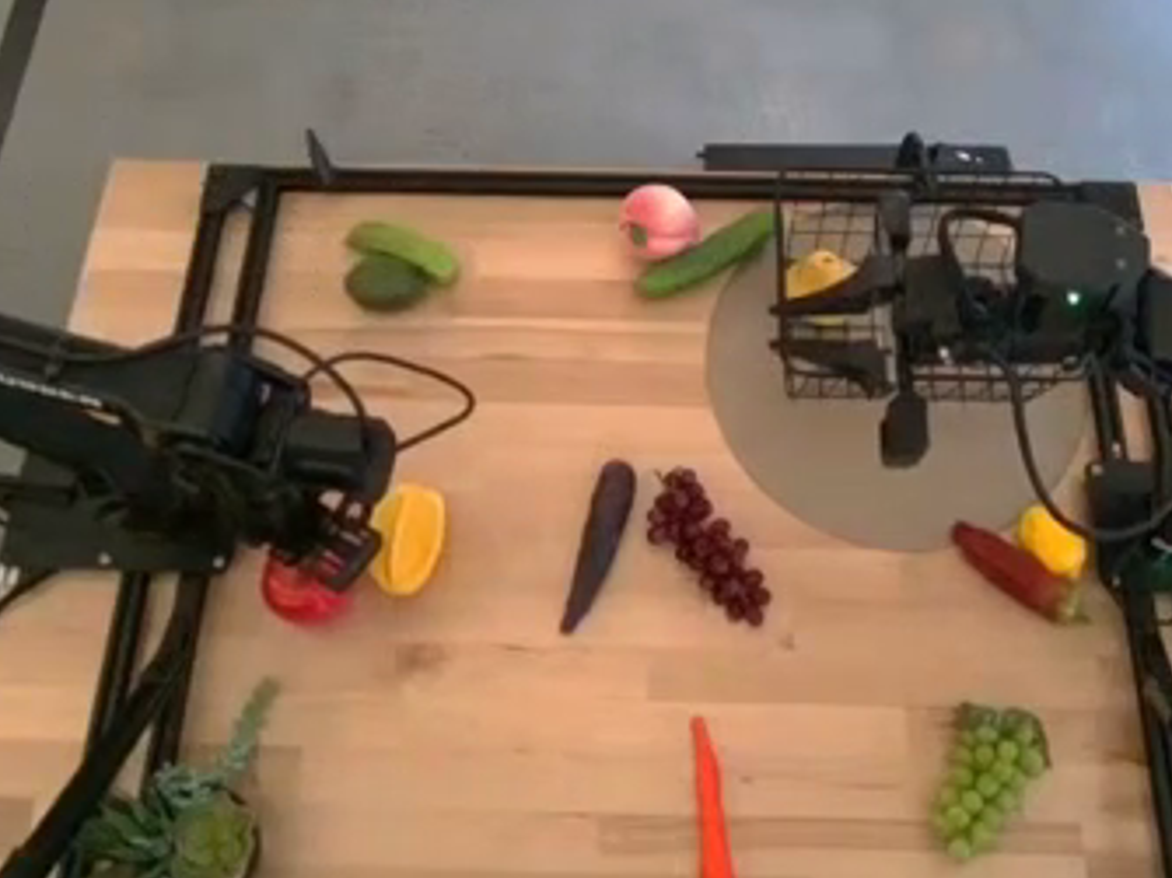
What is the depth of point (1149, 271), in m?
0.730
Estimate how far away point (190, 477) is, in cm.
89.5
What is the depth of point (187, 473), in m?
0.897
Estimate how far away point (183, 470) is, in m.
0.899
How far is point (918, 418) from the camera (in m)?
0.714
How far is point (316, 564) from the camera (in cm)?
85.5
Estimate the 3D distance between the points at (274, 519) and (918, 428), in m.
0.488
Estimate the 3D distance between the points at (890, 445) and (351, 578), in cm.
42.4
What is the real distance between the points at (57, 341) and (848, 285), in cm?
51.9
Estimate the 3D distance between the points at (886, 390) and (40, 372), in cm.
54.6
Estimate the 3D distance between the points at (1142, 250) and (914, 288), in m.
0.131
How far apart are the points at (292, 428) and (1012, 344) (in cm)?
49.4
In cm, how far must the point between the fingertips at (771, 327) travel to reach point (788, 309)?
1.7
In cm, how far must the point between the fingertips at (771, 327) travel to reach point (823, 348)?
4.2
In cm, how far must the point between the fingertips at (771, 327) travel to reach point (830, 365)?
4.9
